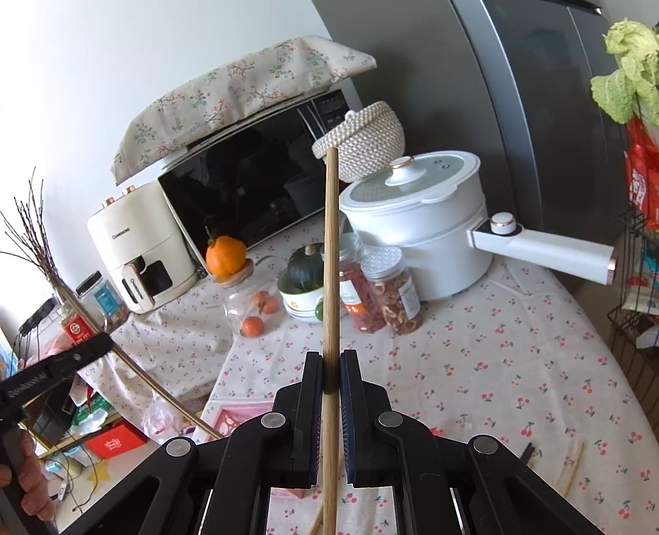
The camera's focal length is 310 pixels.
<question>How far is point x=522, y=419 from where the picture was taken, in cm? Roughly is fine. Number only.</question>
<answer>25</answer>
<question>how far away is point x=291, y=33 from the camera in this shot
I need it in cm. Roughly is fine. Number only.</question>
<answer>76</answer>
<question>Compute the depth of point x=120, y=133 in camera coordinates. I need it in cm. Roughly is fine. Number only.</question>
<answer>71</answer>
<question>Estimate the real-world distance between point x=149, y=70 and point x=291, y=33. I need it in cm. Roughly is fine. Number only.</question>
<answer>47</answer>
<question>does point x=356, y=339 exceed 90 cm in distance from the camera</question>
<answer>nope</answer>
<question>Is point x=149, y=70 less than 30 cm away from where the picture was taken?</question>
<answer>nope</answer>
